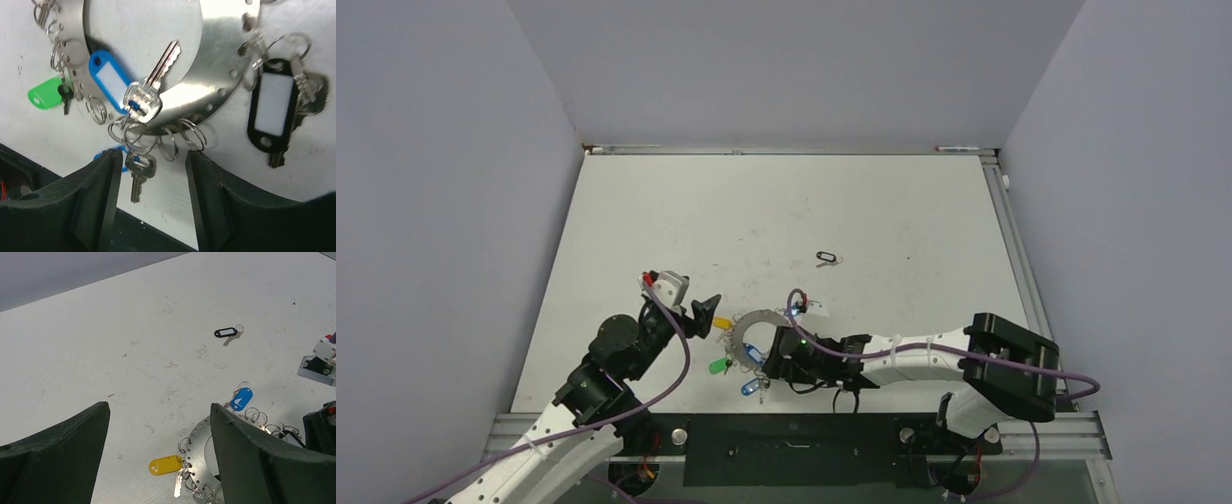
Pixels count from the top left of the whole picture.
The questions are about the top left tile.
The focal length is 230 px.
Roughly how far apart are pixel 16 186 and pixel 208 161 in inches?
11.30

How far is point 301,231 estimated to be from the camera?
0.136ft

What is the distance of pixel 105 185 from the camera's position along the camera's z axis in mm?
106

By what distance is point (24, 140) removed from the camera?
10.28 inches

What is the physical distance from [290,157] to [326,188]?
0.023 metres

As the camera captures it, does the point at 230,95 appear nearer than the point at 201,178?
No

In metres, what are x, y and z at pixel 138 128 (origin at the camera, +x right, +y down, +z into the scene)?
(-0.021, 0.002, 0.164)

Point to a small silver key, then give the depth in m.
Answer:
(140, 175), 0.181 m

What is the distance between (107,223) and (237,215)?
7.2 centimetres

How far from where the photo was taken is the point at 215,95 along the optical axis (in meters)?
0.131

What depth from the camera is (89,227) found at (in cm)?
8.1

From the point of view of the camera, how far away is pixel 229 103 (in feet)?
0.427

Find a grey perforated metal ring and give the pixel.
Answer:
[211,77]

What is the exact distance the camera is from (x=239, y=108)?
12.8cm

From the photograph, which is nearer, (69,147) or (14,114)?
(69,147)

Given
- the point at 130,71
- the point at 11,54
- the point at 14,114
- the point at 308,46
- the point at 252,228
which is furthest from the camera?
the point at 14,114

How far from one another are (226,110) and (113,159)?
68 mm

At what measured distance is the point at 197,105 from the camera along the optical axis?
138 mm

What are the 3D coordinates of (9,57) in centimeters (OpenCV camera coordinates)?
(-15.7, -6.8, 22.1)
